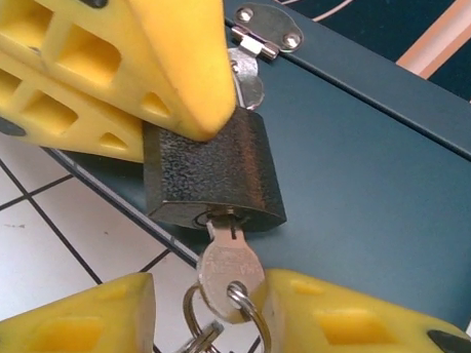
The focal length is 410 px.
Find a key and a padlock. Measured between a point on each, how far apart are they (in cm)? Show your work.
Key: at (227, 261), depth ≈ 8.2 cm
Padlock: at (197, 183), depth ≈ 7.8 cm
Offset across the image ≈ 1.7 cm
Depth offset = 8.2 − 7.8 = 0.4 cm
Total distance = √(offset across the image² + depth offset²) = √(1.7² + 0.4²) = 1.7 cm
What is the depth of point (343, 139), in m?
0.120
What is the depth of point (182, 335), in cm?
29.0
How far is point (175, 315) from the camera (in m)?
0.298
